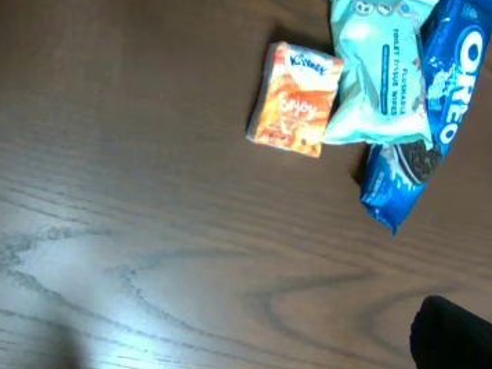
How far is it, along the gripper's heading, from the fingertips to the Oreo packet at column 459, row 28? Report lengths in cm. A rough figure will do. 26 cm
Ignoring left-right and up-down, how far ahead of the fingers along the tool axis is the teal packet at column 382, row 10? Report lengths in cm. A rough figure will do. 26 cm
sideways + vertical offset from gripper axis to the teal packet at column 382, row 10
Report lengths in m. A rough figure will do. right by 0.13 m and up by 0.03 m
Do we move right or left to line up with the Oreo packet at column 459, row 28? right
